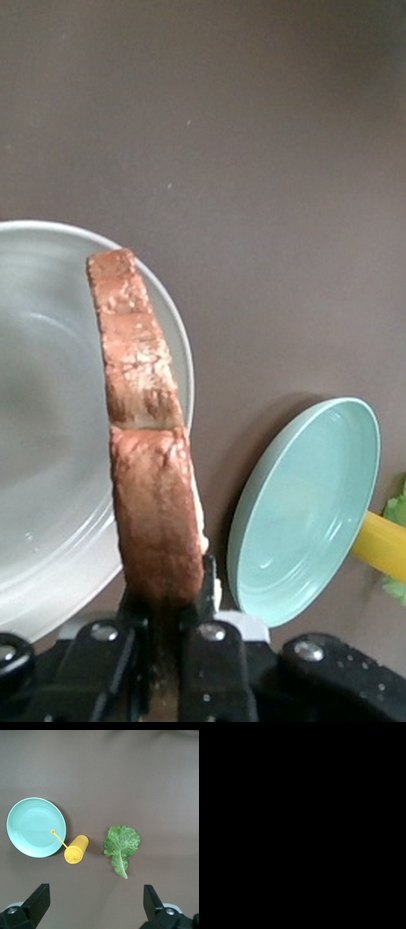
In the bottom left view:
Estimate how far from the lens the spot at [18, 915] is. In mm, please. around 104 mm
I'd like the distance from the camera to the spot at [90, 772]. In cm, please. around 50.9 cm
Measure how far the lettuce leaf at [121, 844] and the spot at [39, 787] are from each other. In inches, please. around 12.9 in
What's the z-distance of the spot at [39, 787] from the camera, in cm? around 53.4 cm
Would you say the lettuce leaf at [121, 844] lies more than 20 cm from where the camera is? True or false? true
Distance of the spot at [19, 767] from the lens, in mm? around 530 mm
